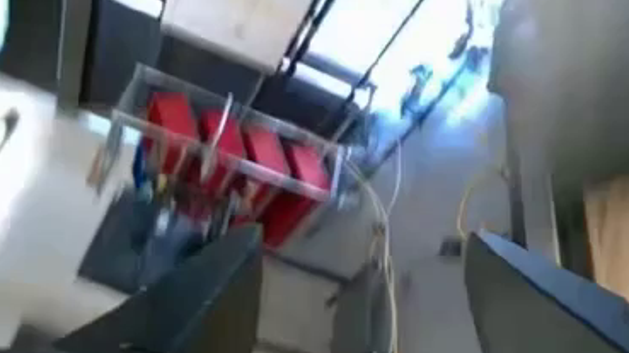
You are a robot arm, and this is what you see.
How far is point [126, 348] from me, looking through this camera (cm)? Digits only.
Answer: 6.0
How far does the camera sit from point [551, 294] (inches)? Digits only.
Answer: 3.0
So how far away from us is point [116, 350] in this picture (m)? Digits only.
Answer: 0.060
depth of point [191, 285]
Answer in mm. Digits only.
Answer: 77
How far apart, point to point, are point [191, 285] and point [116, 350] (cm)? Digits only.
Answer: 1.8
